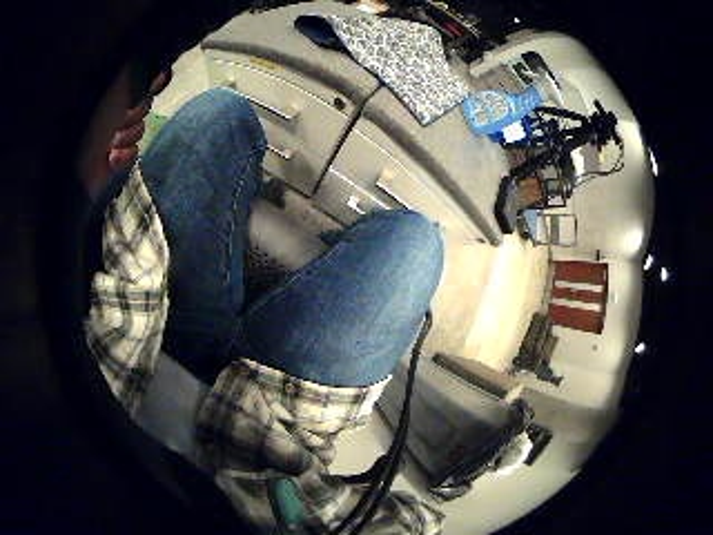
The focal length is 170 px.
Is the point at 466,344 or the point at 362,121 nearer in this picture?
the point at 362,121

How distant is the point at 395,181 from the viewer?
29.3 cm

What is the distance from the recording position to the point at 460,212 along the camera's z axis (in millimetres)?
281

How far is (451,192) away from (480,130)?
0.622ft

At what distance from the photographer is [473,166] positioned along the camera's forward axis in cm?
24.6

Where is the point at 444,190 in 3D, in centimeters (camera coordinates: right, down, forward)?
(13.7, -11.2, 25.1)

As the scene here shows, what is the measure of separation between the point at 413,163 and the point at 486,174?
18.2 centimetres

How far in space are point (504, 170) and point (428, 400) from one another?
68.7 centimetres

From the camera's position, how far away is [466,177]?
0.233m

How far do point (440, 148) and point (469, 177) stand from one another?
0.251 feet

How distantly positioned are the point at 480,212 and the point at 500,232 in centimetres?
8.5

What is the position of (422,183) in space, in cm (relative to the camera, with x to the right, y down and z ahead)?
(10.4, -12.7, 26.6)

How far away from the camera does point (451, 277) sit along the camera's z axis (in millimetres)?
970

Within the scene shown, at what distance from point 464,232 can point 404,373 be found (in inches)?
19.76

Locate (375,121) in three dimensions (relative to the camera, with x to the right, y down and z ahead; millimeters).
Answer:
(18, -185, 188)

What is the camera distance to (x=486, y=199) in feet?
0.858

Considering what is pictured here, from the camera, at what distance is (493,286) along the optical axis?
3.425ft

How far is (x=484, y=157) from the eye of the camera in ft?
0.896

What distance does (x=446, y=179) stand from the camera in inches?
8.88
